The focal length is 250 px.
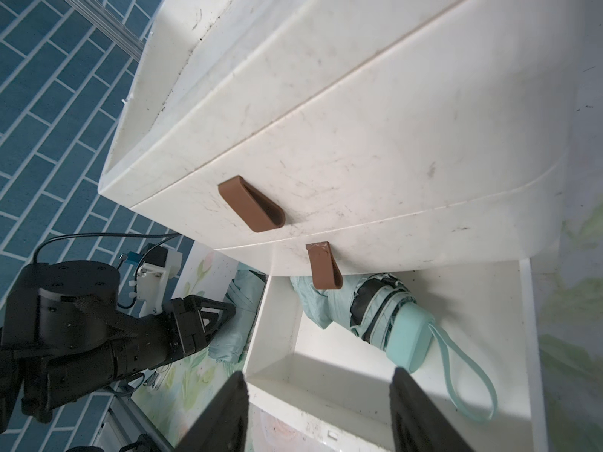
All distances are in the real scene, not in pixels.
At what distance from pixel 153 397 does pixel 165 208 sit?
48.6 centimetres

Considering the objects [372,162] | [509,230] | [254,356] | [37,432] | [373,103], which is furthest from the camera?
[37,432]

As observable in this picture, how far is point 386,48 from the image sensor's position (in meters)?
0.069

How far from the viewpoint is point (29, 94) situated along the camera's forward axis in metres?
0.543

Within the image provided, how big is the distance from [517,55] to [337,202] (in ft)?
0.273

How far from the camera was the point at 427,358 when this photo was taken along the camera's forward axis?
227 mm

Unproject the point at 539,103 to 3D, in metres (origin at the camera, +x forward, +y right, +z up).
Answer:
(0.076, 0.073, 0.035)

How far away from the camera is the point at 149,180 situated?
0.154m

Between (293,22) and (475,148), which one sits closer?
(293,22)

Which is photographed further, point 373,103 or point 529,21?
point 373,103

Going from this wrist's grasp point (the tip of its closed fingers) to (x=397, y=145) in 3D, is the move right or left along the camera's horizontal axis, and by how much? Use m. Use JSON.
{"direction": "right", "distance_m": 0.032}

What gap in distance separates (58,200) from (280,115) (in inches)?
27.08

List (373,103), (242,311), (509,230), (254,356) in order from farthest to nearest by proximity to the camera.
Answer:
(242,311) → (254,356) → (509,230) → (373,103)

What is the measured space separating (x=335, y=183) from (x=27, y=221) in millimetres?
687

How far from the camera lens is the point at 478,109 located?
78 mm

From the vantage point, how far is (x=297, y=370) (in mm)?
309

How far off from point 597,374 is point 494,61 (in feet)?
0.724

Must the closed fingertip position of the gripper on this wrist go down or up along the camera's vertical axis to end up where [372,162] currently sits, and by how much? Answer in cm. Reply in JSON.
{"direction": "up", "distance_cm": 7.8}

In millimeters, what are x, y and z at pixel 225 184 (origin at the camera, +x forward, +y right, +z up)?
(137, -39, 20)

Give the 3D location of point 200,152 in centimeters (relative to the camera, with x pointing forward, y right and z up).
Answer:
(12.1, -4.7, 3.2)

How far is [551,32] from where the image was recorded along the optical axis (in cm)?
6.3

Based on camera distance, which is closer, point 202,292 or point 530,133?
point 530,133

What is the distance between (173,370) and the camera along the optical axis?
1.606 feet

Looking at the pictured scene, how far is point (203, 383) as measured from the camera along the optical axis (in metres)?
0.419

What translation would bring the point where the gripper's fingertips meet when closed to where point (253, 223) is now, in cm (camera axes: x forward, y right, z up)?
(5.8, -3.3, 5.5)

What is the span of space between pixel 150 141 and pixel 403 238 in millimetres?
146

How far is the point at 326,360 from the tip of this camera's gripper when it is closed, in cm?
21.9
